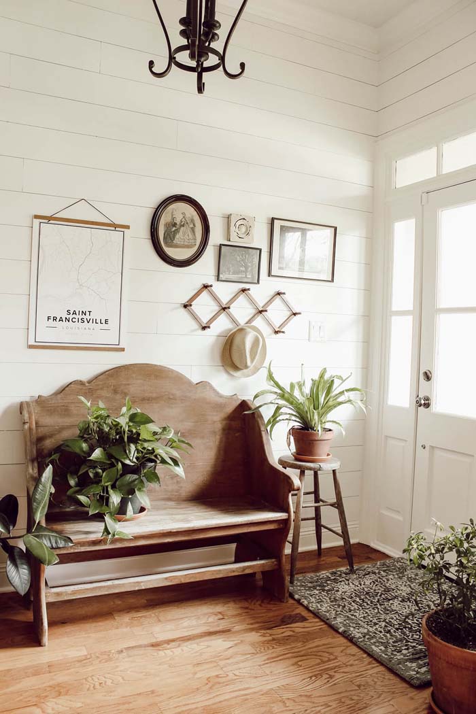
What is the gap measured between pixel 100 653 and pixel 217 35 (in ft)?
7.42

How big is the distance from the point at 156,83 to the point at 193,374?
60.2 inches

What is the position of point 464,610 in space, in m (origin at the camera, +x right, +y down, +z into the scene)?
(0.76, 0.85, 1.92)

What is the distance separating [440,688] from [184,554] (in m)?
1.47

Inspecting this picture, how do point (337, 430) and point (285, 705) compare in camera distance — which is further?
point (337, 430)

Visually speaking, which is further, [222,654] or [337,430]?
[337,430]

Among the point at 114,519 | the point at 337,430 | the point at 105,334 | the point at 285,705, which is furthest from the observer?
the point at 337,430

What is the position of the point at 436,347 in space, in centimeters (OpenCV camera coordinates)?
(110, -5, 318)

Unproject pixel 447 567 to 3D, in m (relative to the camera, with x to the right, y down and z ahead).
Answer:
(0.72, 0.72, 1.96)

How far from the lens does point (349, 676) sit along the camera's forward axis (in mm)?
2148

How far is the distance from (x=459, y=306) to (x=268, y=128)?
146 centimetres

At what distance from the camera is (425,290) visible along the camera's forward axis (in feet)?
10.6

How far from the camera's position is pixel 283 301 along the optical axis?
334cm

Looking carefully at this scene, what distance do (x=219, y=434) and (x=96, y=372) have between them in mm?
717

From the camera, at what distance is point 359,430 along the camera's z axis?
3611mm

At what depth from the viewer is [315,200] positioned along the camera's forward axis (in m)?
3.43

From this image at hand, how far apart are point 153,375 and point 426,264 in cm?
165

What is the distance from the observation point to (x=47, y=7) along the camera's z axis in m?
2.72

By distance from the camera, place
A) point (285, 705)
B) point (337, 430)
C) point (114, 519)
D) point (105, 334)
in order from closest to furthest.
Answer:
point (285, 705) → point (114, 519) → point (105, 334) → point (337, 430)

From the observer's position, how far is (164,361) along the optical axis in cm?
302

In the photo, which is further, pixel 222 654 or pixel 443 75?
pixel 443 75

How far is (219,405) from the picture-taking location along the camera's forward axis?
306 centimetres

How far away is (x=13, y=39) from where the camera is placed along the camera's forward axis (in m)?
2.66
